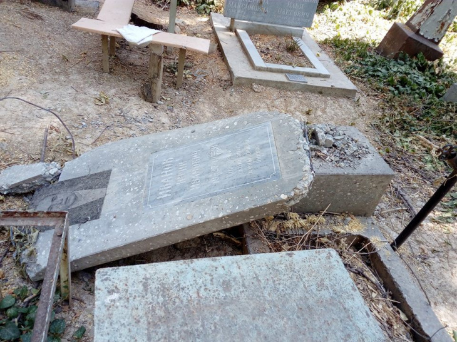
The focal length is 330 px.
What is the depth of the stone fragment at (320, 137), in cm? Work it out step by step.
Opposite edges: (317, 127), (321, 146)
True size ≈ 16.3 cm
Size in pixels = √((321 - 317)² + (146 - 127)²) = 19 px
Distance = focal length · true size / size in pixels = 330 · 16.3 / 19 = 283.1 cm
